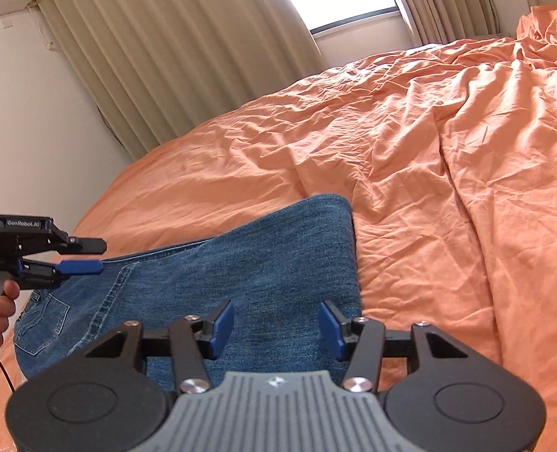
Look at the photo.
Query: If you stretched a string from the spot at pixel (x=504, y=129) straight to the folded jeans at (x=243, y=271), how long would it be? Tell me briefly.
Result: approx 335 mm
Query: If you stretched a string from the spot at pixel (x=131, y=369) straight to the spot at pixel (x=414, y=36), how long would it be? Tell me briefly.
Result: approx 1639 mm
Query: If you stretched a string from the spot at pixel (x=353, y=126) straight to the spot at pixel (x=337, y=233), how long would it be? Tell me briefly.
Result: approx 264 mm
Query: If you stretched a string from the spot at pixel (x=455, y=290) straight to the spot at pixel (x=120, y=237), how long would it be? Tell me briefly.
Result: approx 499 mm
Query: Is it the folded jeans at (x=243, y=271) or the spot at pixel (x=455, y=290) that's farther from the camera? Tell me briefly.
Result: That's the folded jeans at (x=243, y=271).
